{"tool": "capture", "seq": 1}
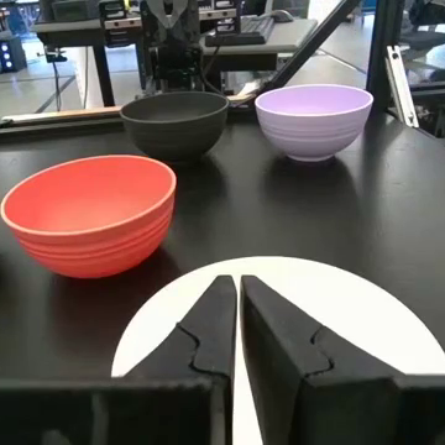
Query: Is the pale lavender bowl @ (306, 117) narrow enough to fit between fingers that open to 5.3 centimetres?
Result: No
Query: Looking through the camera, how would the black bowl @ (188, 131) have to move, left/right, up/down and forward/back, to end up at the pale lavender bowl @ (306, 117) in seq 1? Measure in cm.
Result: Right by 14.0 centimetres; up by 0.8 centimetres; back by 3.4 centimetres
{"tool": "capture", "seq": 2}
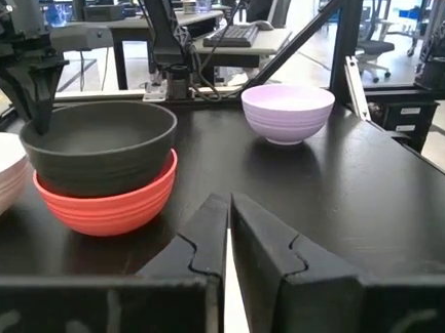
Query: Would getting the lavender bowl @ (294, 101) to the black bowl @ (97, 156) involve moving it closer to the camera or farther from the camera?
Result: Closer
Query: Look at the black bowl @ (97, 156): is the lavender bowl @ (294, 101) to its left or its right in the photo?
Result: Right
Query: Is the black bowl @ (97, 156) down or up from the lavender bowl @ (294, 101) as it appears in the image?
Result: Down
